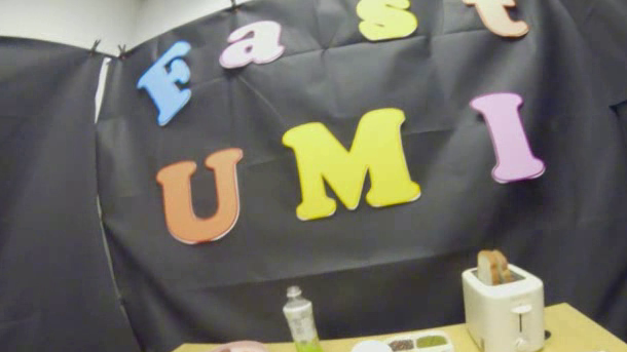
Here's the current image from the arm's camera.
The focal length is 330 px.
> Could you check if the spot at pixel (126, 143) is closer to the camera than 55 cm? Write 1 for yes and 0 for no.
0
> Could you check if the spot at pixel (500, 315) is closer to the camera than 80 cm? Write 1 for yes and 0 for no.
1
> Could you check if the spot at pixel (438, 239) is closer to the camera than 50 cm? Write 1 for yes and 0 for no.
0
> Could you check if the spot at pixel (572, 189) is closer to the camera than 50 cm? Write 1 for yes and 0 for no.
0
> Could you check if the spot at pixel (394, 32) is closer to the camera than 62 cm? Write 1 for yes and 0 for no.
0
